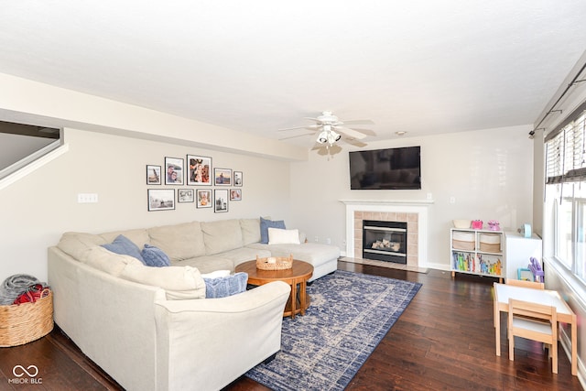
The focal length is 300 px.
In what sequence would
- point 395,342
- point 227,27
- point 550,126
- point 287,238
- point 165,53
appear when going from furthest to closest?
point 287,238 > point 550,126 > point 395,342 > point 165,53 > point 227,27

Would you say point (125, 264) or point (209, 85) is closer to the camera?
point (125, 264)

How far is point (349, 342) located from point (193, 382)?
1.49 metres

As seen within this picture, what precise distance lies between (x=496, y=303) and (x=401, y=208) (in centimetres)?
318

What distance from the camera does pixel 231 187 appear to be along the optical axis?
5.53m

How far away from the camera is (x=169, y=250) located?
13.2 ft

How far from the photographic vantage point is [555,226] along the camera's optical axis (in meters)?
3.57

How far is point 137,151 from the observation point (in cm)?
407

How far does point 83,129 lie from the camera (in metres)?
3.44

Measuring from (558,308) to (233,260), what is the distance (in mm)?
3522

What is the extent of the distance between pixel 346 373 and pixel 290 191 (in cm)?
505

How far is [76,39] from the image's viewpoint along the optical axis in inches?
77.5

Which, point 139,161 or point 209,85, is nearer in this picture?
point 209,85

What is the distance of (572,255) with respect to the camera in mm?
2812

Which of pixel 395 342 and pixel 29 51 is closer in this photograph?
pixel 29 51

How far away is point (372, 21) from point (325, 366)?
249cm

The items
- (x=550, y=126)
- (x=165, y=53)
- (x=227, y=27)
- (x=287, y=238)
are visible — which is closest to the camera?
(x=227, y=27)

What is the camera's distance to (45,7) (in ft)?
5.34

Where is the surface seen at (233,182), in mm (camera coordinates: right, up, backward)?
(-1129, 241, -5555)

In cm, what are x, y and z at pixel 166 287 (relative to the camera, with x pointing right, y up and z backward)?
(-81, -58, -188)

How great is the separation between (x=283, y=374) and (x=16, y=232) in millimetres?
3044

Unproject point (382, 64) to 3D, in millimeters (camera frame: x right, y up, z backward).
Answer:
(713, 1046, -2357)

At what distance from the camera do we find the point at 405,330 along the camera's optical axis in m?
2.99
